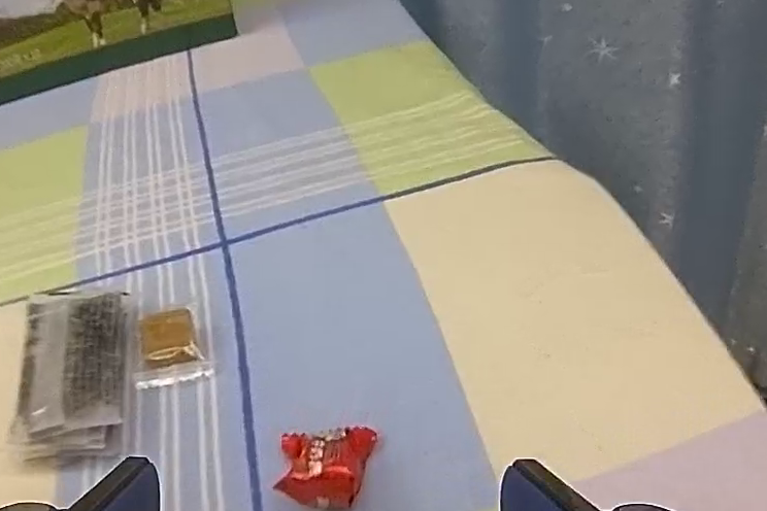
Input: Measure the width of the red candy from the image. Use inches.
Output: 1.0 inches.
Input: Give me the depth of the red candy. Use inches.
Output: 9.0 inches.
